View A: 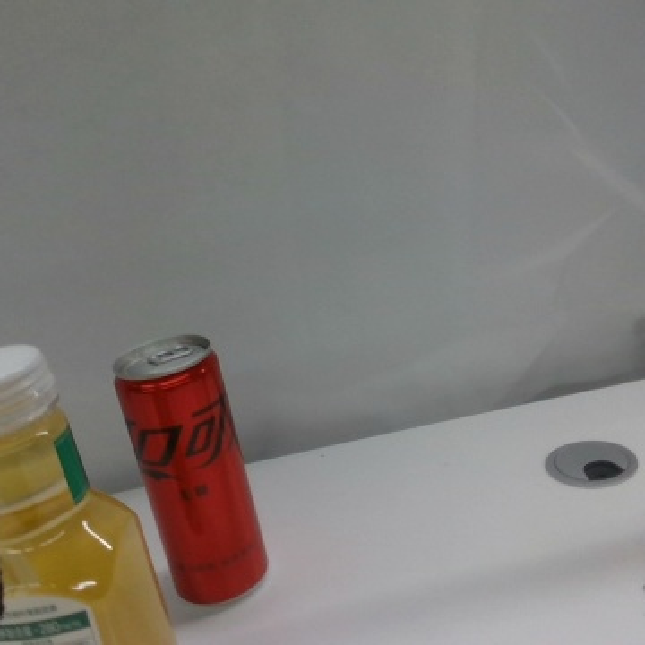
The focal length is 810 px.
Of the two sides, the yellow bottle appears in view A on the left.
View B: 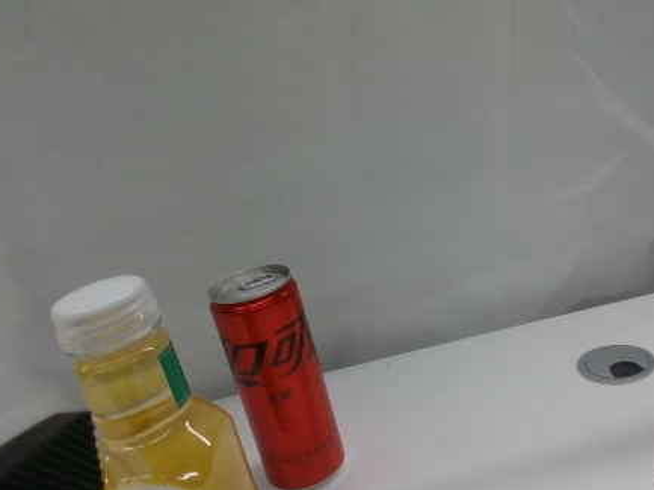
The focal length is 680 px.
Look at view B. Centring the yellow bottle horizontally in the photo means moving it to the right.
